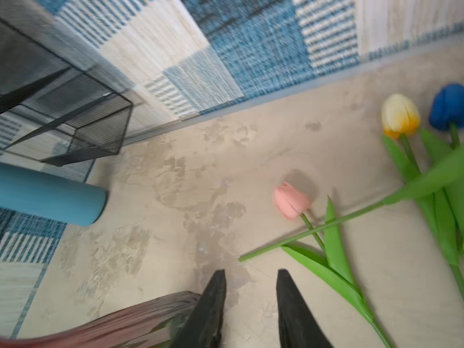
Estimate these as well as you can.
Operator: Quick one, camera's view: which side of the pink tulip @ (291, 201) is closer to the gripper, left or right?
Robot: Left.
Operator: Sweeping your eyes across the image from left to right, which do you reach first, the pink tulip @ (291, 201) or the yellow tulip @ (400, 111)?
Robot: The pink tulip.
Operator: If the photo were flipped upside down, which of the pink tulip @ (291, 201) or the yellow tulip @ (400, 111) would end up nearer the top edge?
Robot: The pink tulip.
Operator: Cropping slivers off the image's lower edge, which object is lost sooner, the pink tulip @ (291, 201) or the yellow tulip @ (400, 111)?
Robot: The pink tulip.
